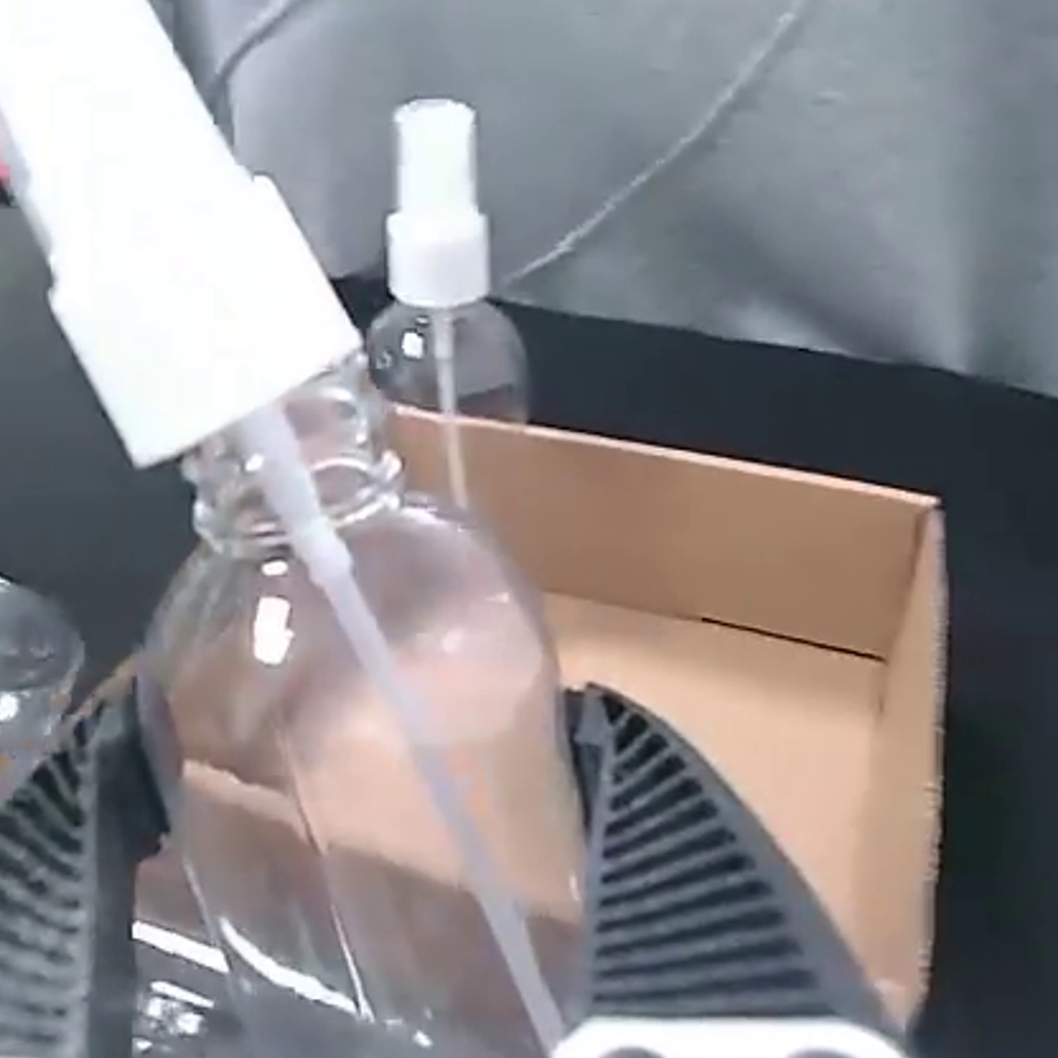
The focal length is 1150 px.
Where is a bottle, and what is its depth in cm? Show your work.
Location: (446, 352)
Edges: (401, 106), (457, 412)
Span in pixels = √((457 − 401)² + (412 − 106)²) = 311 px
Actual span ≈ 7.6 cm
Depth = focal length × actual span / span in pixels = 1150 × 7.6 / 311 = 28.1 cm
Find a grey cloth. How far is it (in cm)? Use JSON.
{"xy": [876, 138], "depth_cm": 40.1}
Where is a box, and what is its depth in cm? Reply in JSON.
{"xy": [764, 606], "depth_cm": 32.3}
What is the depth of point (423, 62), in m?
0.44
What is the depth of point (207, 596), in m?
0.12
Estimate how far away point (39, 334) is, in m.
0.51
